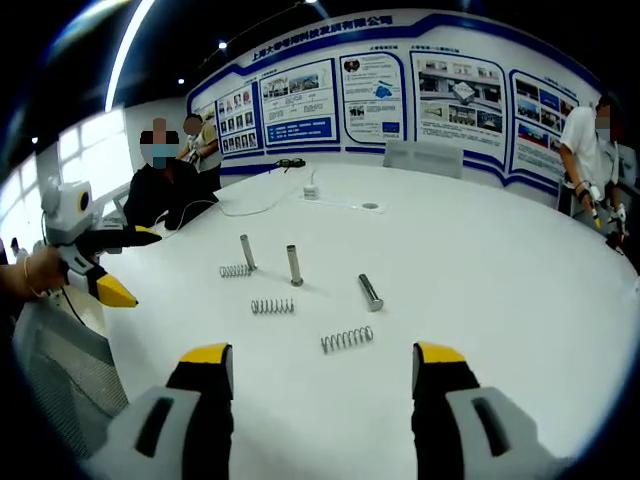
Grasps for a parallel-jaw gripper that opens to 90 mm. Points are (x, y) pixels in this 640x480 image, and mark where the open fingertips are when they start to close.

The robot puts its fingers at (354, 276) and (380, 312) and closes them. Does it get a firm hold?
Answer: Yes

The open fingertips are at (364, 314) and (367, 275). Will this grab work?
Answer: No

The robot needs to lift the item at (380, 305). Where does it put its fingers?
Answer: [[355, 295], [379, 289]]

